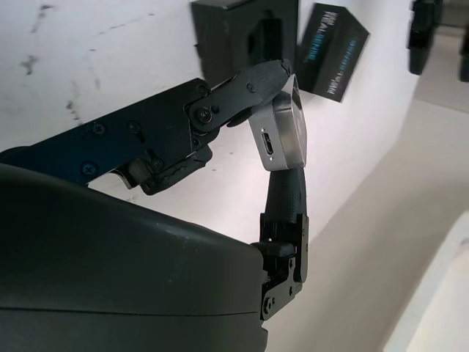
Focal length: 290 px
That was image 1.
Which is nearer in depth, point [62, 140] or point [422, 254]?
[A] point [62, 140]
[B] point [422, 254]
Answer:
[A] point [62, 140]
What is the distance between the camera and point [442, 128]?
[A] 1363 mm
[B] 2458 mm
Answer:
[A] 1363 mm
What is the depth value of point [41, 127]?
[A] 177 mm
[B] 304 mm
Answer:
[A] 177 mm
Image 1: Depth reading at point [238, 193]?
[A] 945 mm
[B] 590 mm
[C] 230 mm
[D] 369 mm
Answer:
[D] 369 mm
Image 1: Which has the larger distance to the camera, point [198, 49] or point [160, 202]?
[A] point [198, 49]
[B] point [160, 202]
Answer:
[B] point [160, 202]
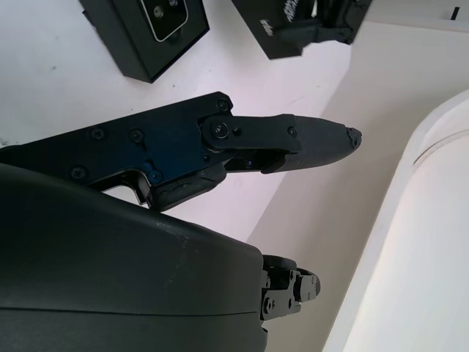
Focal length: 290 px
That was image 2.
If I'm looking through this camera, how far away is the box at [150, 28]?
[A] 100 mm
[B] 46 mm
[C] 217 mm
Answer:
[C] 217 mm
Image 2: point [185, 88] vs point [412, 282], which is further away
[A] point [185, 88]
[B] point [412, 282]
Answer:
[B] point [412, 282]
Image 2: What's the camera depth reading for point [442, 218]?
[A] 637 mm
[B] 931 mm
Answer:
[B] 931 mm
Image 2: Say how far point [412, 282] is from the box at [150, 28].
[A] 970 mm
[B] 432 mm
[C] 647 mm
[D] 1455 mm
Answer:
[A] 970 mm
